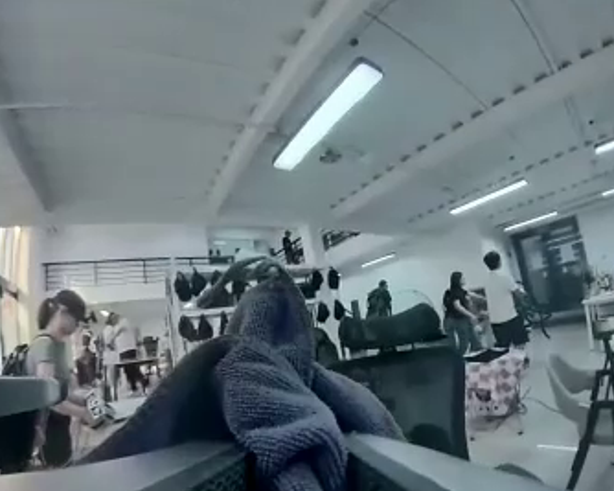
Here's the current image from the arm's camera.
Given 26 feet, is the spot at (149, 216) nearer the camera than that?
yep
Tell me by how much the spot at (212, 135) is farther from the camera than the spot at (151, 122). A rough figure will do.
Roughly 1 foot.
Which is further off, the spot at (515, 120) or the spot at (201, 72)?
The spot at (515, 120) is further away.
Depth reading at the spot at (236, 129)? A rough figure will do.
Its depth is about 8 feet.
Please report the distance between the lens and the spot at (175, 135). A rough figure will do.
It's 7 feet away.
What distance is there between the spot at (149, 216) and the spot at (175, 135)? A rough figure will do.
Approximately 5 feet.
